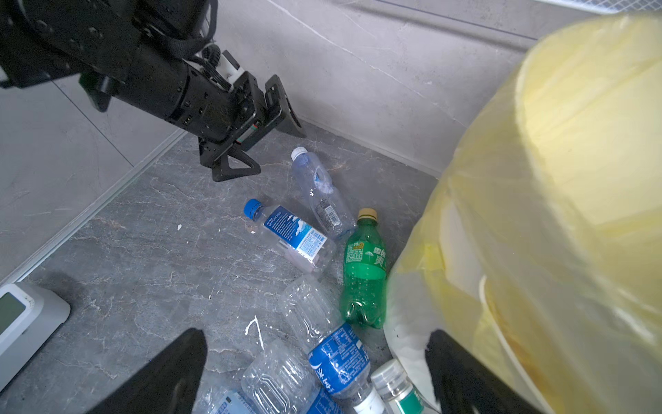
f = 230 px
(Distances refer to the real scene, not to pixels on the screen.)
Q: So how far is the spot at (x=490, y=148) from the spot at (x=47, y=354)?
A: About 534 millimeters.
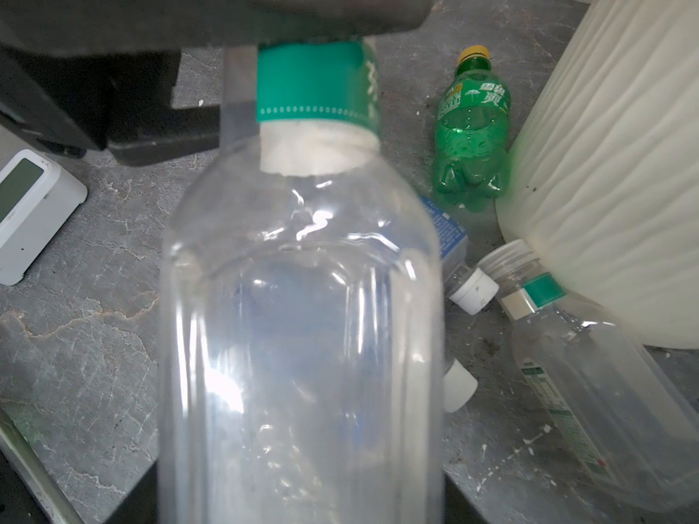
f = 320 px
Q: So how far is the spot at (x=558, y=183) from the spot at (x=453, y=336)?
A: About 131 millimeters.
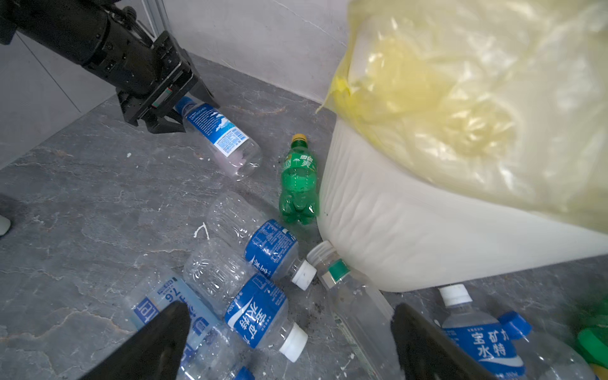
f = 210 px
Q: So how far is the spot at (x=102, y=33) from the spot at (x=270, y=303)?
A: About 299 millimeters.
